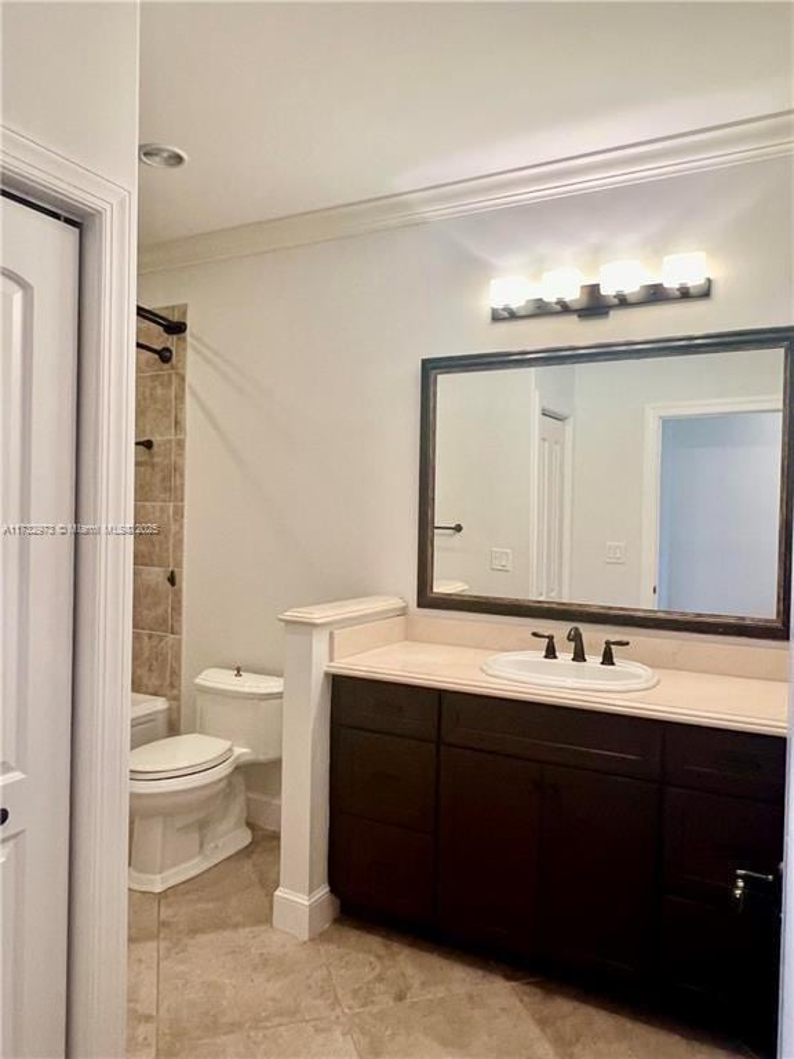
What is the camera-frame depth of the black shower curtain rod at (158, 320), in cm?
340.8
